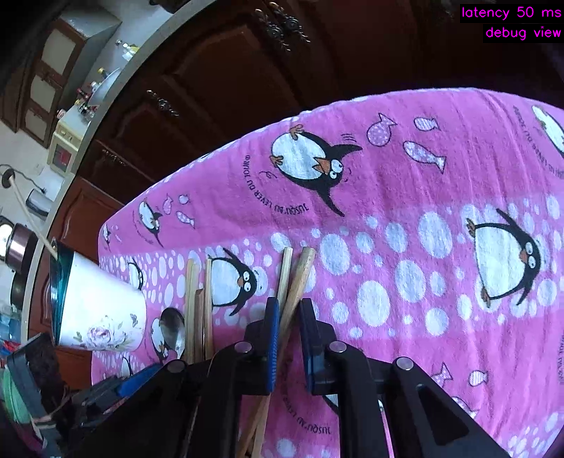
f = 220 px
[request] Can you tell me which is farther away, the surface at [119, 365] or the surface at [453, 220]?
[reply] The surface at [119, 365]
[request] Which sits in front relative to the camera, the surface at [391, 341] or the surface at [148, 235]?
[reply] The surface at [391, 341]
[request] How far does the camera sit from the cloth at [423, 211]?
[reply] 0.098 m
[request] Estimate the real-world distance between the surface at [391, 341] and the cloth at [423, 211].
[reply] 0.071 m
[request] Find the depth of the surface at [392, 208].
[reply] 0.106 m
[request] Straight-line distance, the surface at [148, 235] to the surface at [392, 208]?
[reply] 0.252 m
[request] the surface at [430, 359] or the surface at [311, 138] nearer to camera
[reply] The surface at [430, 359]
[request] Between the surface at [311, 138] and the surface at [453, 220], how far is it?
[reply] 0.094 m
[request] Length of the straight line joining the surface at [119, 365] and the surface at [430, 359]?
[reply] 0.362 m
